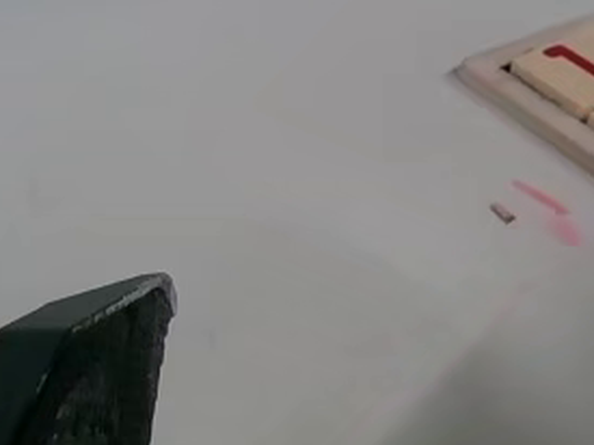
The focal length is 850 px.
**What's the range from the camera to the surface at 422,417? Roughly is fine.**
about 14cm

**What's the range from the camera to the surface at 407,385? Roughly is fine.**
about 14cm

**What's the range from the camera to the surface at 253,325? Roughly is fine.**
about 15cm

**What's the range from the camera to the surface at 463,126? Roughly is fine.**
about 20cm

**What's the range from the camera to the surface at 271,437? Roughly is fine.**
about 14cm

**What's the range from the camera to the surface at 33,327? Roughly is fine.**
about 8cm

